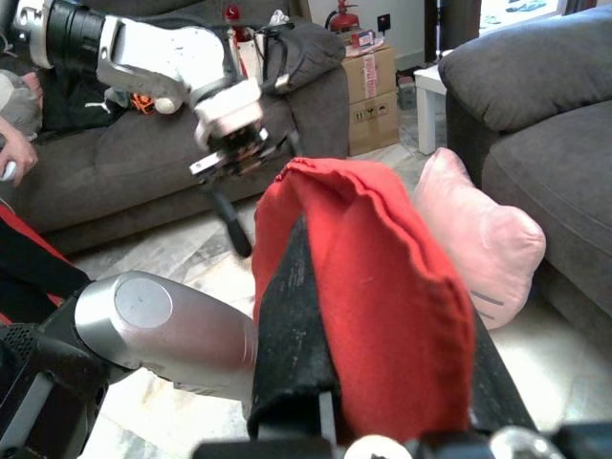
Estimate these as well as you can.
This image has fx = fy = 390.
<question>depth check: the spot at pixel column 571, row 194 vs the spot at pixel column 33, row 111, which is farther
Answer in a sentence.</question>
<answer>Comparing the spot at pixel column 33, row 111 and the spot at pixel column 571, row 194, the more distant object is the spot at pixel column 33, row 111.</answer>
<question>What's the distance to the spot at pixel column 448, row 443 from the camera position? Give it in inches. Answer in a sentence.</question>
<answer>The range from the camera to the spot at pixel column 448, row 443 is 2.4 inches.</answer>
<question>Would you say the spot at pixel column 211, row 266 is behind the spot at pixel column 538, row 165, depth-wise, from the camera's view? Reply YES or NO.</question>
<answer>YES</answer>
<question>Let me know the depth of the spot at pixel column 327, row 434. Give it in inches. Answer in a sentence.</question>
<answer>The estimated depth of the spot at pixel column 327, row 434 from the camera is 2.4 inches.</answer>
